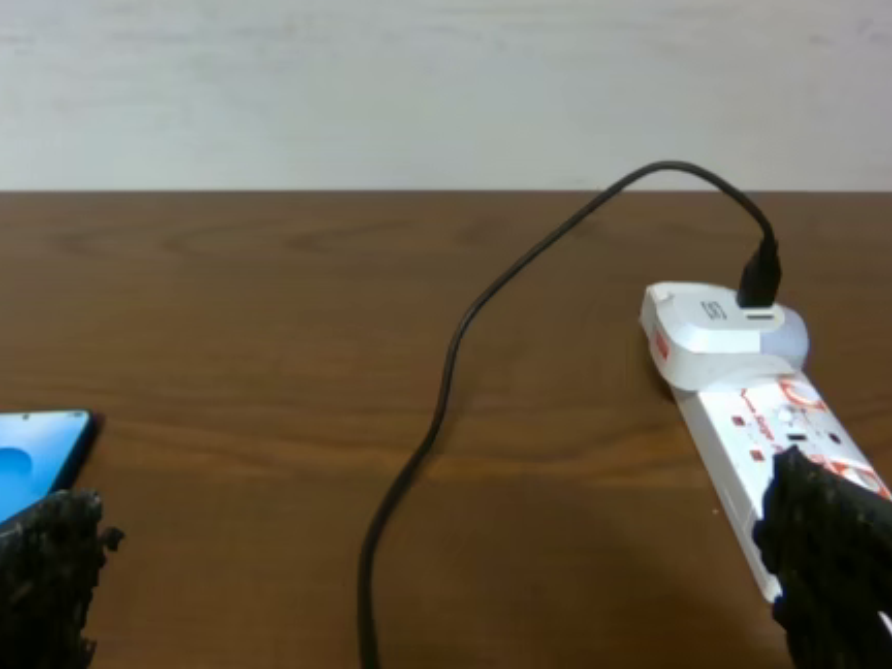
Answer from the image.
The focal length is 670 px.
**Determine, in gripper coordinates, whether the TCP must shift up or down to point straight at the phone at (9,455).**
down

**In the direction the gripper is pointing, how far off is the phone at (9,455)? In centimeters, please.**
19.3 cm

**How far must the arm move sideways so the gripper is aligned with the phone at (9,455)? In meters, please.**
0.197 m left

